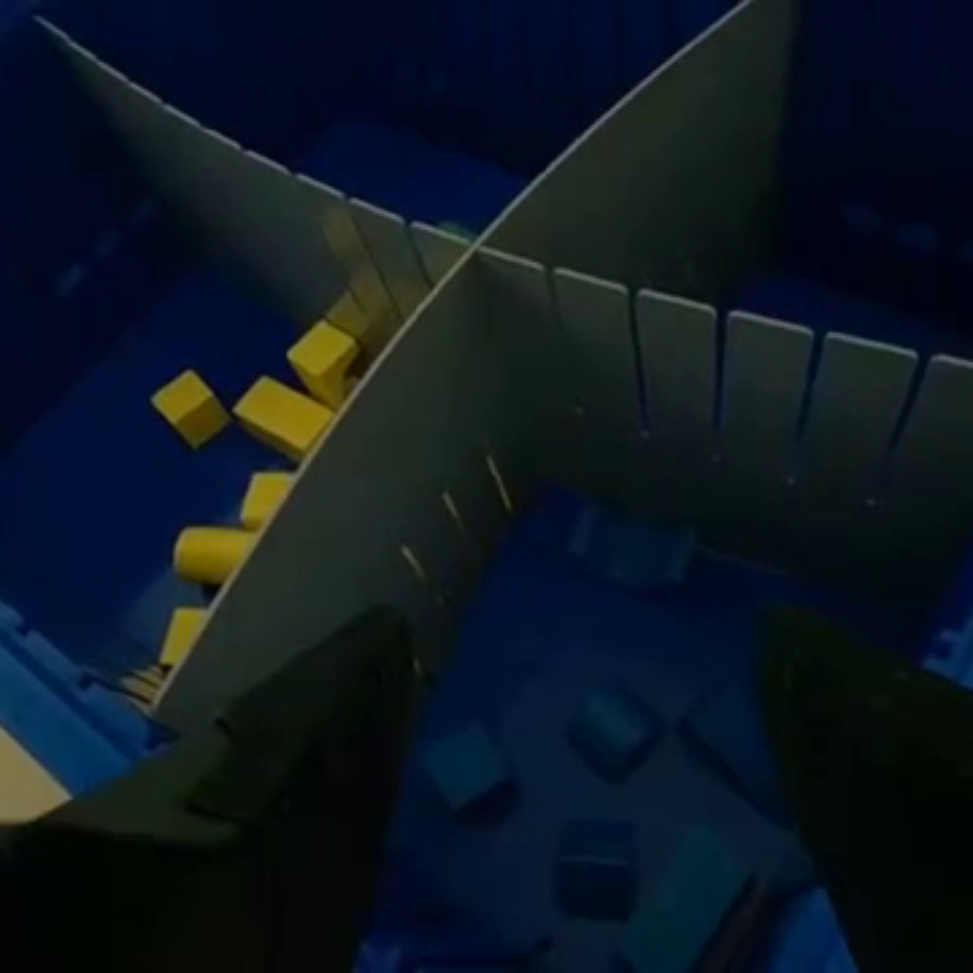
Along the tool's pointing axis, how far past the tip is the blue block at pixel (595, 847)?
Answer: Around 20.5 centimeters to go.
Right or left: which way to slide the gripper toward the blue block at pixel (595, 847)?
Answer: My answer: right.
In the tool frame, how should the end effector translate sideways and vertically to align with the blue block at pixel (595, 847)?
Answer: Move the gripper 2.7 centimeters right and 21.6 centimeters down.
